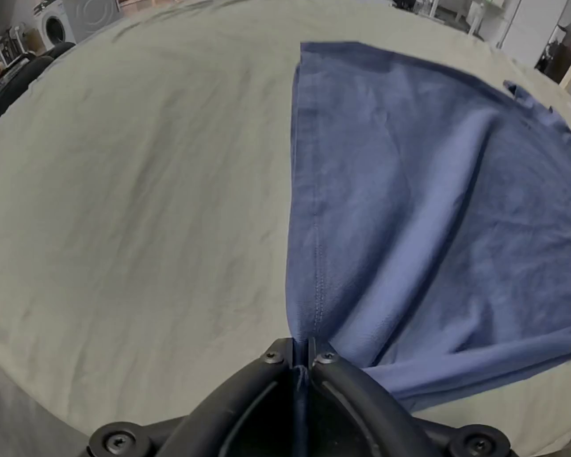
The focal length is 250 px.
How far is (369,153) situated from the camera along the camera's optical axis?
20.1cm

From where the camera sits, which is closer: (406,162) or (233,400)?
(233,400)

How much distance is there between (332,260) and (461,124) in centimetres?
23.7

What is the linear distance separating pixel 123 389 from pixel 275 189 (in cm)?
17.7

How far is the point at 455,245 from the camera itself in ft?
0.55

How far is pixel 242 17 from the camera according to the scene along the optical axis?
17.02 inches

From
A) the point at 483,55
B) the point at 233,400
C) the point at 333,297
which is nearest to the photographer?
the point at 233,400

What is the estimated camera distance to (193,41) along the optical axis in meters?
0.36

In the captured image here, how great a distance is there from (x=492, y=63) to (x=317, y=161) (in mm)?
729

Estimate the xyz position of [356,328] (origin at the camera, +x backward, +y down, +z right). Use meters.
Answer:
(-0.135, 0.059, 0.041)

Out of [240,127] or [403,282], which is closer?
[403,282]

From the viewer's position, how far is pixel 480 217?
0.18m

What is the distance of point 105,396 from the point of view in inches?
4.42

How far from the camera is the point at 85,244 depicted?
0.16 m

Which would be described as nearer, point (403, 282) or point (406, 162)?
point (403, 282)

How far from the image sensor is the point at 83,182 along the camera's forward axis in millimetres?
196

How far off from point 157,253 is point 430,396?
0.20 metres

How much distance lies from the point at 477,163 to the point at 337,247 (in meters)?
0.18

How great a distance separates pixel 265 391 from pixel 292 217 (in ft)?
0.40

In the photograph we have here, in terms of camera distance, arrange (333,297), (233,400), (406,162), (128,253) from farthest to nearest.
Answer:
(406,162)
(128,253)
(333,297)
(233,400)

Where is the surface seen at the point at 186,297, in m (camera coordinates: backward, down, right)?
(-0.149, 0.043, -0.063)

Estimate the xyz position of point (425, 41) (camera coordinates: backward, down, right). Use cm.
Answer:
(-41.9, -44.0, 31.9)

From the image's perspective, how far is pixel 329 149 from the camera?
203mm
